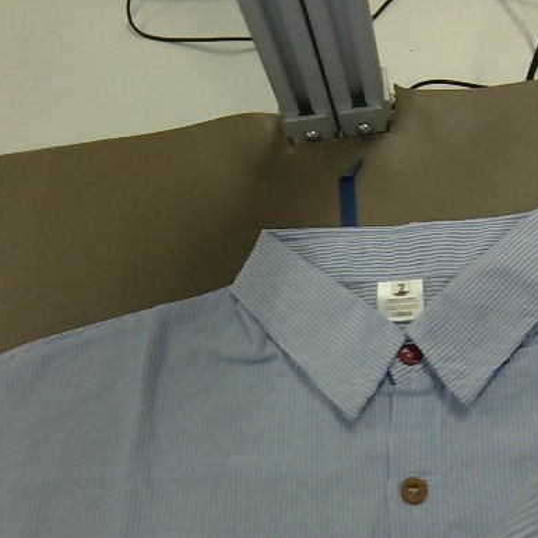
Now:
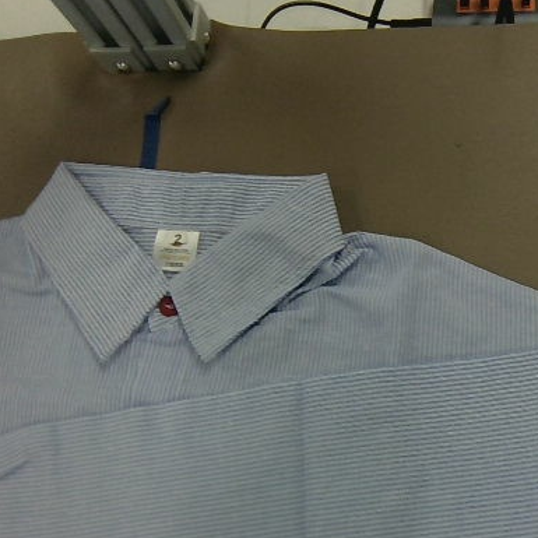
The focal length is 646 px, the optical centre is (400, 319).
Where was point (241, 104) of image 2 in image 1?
[435, 156]
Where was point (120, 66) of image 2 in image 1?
[310, 134]
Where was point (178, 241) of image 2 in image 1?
[402, 290]
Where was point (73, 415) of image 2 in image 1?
[325, 484]
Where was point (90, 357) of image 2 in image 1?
[333, 418]
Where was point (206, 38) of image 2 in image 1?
[392, 100]
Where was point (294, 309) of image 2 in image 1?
out of view
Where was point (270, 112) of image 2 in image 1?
[467, 160]
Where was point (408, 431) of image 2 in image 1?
out of view
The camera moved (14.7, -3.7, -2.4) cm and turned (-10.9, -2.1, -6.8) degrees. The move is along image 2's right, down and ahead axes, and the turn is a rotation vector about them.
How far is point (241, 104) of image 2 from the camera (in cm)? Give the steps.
Match in image 1: (435, 156)
Lens distortion: small
Corrected for the turn = (435, 156) rotated by (10.9, 2.1, 6.8) degrees = (490, 24)
Disparity in x = 490 - 241 = 249 px
Pixels from centre = 490 - 400 = 90 px
Depth = (focal length × move right - pixels from centre × move ahead) / disparity = (646 × 14.7 - 90 × (-2.4)) / 249 = (9496.2 - (-216)) / 249 = 9712.2 / 249 = 39.0 cm
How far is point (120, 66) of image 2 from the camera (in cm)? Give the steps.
Match in image 1: (310, 134)
Lens distortion: small
Corrected for the turn = (310, 134) rotated by (10.9, 2.1, 6.8) degrees = (360, -16)
Disparity in x = 360 - 120 = 240 px
Pixels from centre = 360 - 400 = -40 px
Depth = (focal length × move right - pixels from centre × move ahead) / disparity = (646 × 14.7 - (-40) × (-2.4)) / 240 = (9496.2 - 96) / 240 = 9400.2 / 240 = 39.2 cm
